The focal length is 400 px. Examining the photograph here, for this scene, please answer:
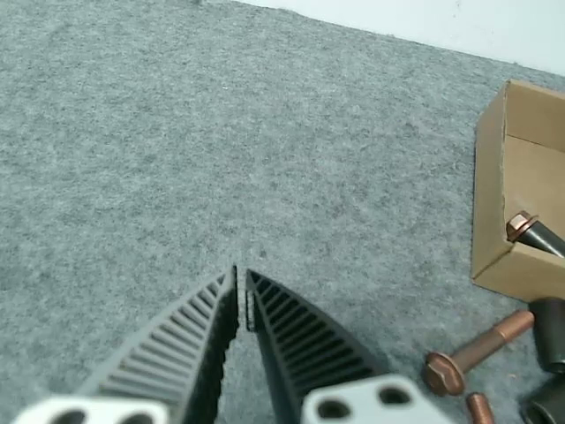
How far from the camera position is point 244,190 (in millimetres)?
251

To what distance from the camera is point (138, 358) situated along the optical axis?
0.288 feet

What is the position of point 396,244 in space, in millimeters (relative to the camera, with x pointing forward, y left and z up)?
(238, -69, -18)

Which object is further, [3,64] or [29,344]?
[3,64]

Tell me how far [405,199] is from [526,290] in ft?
0.281

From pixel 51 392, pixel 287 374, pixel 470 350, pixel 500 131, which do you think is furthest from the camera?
pixel 500 131

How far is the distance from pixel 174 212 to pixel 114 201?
1.40 inches

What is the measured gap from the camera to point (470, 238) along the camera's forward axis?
0.813 ft

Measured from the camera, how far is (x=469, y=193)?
0.892 ft

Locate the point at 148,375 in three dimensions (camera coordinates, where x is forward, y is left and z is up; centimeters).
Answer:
(8.3, 2.8, -3.4)

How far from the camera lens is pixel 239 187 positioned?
25.2cm

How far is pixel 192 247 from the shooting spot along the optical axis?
22.0 centimetres

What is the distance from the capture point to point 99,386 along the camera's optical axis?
0.259 ft

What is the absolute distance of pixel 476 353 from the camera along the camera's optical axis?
19.2 cm

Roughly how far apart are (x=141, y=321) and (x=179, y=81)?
0.199 meters

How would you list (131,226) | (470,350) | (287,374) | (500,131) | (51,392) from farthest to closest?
(500,131), (131,226), (470,350), (51,392), (287,374)

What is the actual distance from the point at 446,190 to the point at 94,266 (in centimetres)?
22.3

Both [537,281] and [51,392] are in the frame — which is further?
[537,281]

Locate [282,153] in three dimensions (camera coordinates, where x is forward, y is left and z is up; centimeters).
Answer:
(27.7, -0.1, 4.2)

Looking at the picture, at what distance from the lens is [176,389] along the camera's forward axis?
7.9 centimetres

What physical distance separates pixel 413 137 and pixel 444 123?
36 mm

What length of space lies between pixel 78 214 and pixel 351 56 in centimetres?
26.7

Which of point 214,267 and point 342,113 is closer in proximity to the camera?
point 214,267
